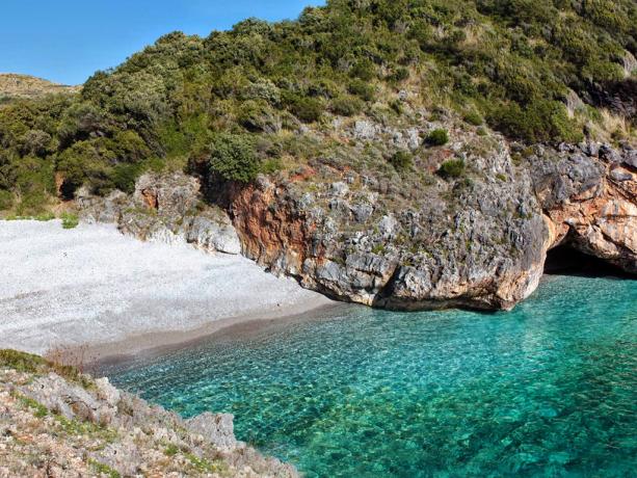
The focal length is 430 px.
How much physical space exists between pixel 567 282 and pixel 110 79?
32733 millimetres

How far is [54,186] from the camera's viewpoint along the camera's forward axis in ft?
88.1

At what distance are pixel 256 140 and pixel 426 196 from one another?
9798mm

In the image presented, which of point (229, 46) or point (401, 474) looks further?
point (229, 46)

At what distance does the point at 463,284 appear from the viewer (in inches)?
774

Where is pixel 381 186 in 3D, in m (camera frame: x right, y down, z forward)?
(3.39, -2.81, 22.88)

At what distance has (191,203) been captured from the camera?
24203mm

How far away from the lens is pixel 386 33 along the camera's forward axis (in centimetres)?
3438

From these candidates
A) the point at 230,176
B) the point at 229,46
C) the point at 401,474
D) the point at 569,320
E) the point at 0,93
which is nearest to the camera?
the point at 401,474

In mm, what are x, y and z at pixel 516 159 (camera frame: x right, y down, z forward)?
(11927, -4777, 25703)

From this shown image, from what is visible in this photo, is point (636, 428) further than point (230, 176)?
No

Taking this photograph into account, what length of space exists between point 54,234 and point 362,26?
90.0 ft

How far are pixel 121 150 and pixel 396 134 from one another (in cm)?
1690

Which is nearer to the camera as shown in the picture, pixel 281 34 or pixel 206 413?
pixel 206 413

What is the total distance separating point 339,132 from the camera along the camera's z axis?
26328mm

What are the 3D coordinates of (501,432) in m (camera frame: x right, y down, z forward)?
(4.30, 4.56, 10.06)

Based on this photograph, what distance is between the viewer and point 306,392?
40.6ft

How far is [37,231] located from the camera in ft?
73.2

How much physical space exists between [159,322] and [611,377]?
1560 cm

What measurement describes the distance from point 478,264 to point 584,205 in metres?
10.00

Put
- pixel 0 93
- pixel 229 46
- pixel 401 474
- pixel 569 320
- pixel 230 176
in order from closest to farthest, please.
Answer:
pixel 401 474, pixel 569 320, pixel 230 176, pixel 229 46, pixel 0 93

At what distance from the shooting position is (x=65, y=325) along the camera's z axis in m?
15.8

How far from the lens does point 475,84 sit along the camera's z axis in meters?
30.6
